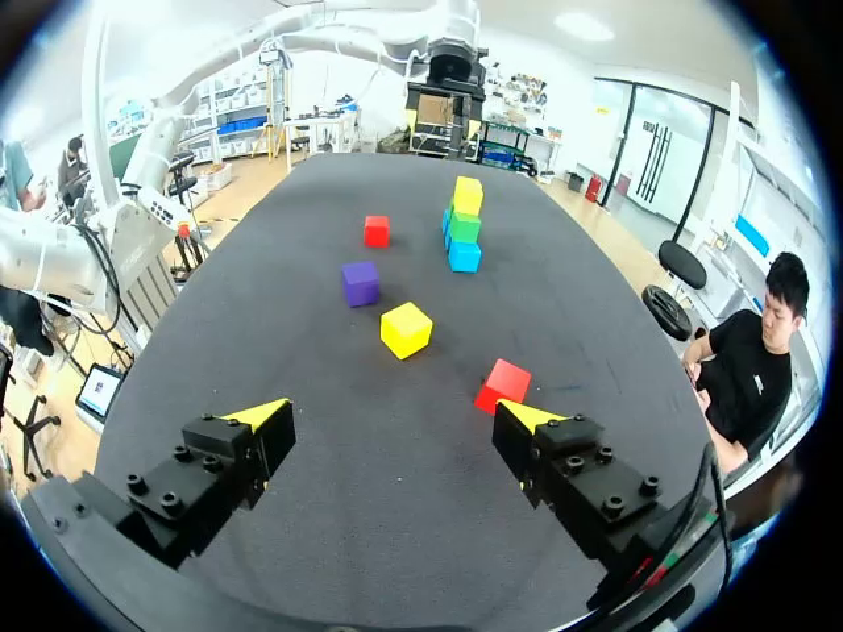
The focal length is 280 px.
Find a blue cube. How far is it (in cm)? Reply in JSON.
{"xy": [464, 256], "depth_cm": 31.7}
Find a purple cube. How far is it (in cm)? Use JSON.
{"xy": [361, 282], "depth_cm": 25.3}
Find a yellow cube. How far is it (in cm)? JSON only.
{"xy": [405, 325], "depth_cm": 21.7}
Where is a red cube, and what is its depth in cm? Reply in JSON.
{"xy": [507, 382], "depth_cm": 18.5}
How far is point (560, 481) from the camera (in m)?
0.051
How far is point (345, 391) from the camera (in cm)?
20.3
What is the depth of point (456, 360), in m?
0.235
